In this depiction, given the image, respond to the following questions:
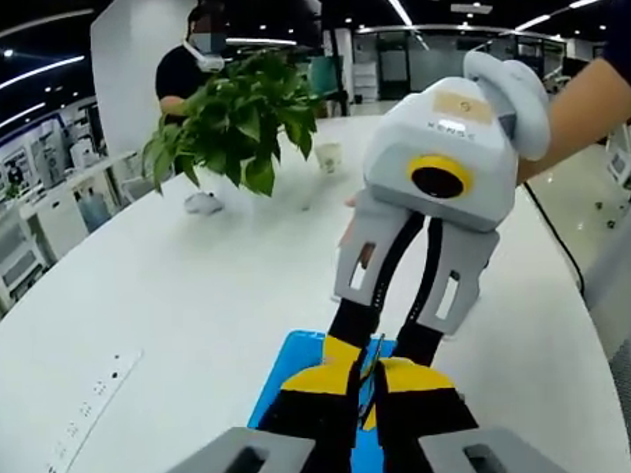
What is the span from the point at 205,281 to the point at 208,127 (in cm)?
26.9

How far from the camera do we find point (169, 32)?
2461mm

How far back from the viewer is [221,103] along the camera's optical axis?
1.626 ft

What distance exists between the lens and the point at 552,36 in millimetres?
3353

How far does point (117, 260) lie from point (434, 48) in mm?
6326

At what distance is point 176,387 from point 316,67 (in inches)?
66.49

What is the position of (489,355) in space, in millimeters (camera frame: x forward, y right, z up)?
(252, 178, -129)

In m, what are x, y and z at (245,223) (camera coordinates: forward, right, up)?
(0.614, -0.151, 0.026)

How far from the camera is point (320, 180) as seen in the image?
2.494 ft

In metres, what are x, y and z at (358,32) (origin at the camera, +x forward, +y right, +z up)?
(5.018, 0.721, 4.243)

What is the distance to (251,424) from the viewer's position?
0.637 ft

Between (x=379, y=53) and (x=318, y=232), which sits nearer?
(x=318, y=232)

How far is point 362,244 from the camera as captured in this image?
0.524 feet

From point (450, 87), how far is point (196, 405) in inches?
13.82

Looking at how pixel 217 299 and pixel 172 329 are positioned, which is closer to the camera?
pixel 172 329

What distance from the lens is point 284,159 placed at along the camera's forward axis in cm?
99.8

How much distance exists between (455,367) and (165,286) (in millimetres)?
456

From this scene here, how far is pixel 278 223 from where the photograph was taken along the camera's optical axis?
58.9 cm

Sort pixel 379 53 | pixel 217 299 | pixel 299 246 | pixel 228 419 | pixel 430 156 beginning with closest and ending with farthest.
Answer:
pixel 430 156 < pixel 228 419 < pixel 217 299 < pixel 299 246 < pixel 379 53

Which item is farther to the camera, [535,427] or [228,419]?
[228,419]

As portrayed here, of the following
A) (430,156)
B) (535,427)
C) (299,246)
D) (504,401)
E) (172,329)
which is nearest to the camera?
(430,156)

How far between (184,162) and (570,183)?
10.698 feet

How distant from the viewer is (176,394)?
0.910ft
